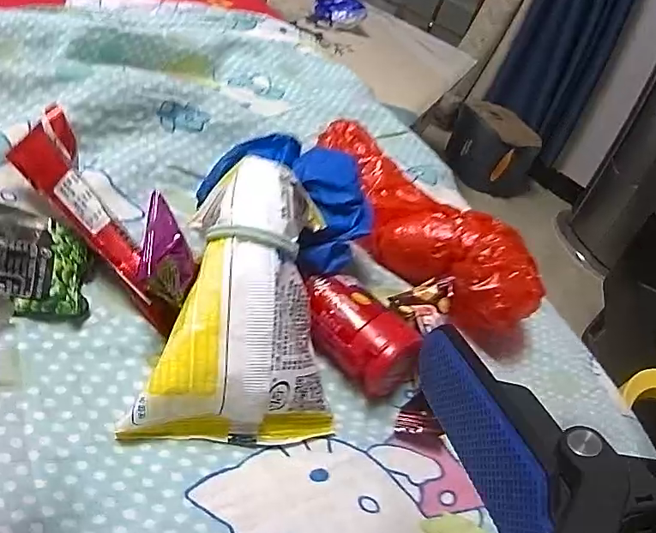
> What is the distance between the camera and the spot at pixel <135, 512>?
13.8 centimetres
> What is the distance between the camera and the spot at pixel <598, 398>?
26.7 centimetres
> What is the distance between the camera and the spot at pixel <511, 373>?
25.3 centimetres
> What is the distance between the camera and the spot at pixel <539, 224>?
183.4 centimetres
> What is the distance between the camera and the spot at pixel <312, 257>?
20.5 centimetres
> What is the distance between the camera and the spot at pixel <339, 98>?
38.0 centimetres
